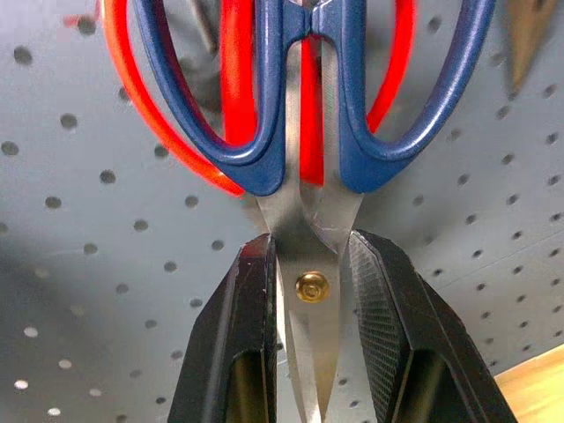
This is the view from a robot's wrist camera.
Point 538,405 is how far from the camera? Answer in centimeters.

20.7

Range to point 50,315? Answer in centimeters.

15.3

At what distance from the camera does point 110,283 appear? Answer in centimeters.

15.2

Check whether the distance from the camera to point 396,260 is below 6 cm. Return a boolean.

False

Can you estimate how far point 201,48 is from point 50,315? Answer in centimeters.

13.3

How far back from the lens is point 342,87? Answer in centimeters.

7.6

